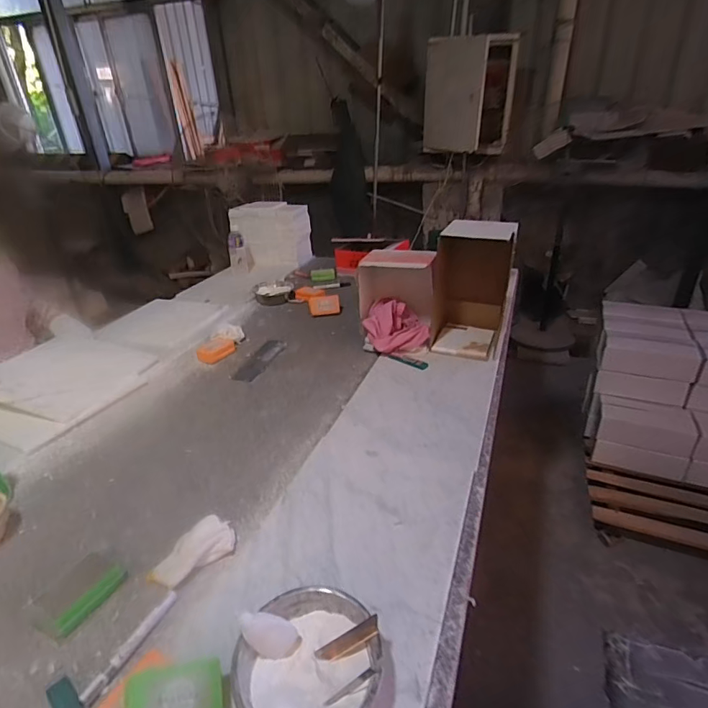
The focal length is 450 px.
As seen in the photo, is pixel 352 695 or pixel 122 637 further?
pixel 122 637

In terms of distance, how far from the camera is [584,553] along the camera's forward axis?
153.0cm

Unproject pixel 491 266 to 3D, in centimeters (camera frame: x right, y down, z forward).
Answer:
(34.1, -21.8, 111.7)

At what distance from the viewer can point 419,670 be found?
52.9cm

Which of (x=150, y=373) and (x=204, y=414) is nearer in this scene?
(x=204, y=414)

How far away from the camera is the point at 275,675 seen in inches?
19.76

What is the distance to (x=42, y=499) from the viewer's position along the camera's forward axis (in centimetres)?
79.7

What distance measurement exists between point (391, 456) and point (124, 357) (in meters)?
0.765

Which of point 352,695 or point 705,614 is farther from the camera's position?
point 705,614

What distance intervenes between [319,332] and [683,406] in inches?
57.83

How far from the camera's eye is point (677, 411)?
5.708ft

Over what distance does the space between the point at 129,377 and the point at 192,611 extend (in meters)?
0.681

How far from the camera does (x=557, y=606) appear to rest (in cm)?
140.5

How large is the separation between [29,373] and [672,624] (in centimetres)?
187.9

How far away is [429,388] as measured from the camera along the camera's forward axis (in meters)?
1.049

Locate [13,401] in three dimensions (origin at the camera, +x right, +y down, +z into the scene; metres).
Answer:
(-0.746, 0.105, 0.983)

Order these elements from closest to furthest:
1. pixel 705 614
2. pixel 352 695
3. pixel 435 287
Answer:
pixel 352 695
pixel 435 287
pixel 705 614

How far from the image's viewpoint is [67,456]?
896 mm

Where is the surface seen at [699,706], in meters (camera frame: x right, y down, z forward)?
(0.462, 0.470, 0.599)

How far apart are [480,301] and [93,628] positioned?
1.047 metres

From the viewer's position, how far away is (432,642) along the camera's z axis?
559 millimetres

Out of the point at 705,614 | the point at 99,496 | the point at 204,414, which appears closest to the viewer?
the point at 99,496

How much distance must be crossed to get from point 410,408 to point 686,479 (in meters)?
1.399
